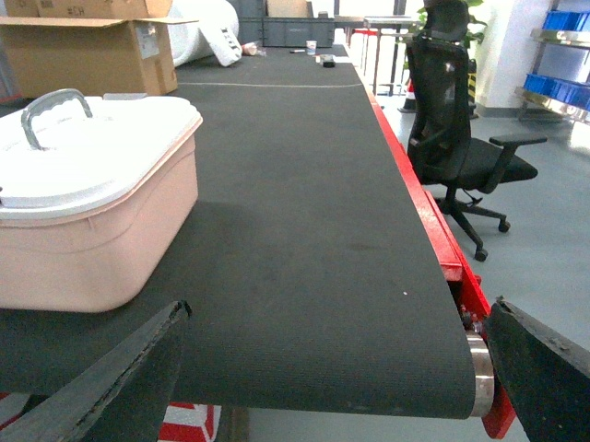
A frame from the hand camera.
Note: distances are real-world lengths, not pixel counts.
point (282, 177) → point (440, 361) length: 46 cm.
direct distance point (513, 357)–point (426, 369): 30 cm.
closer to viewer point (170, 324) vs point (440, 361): Point (170, 324).
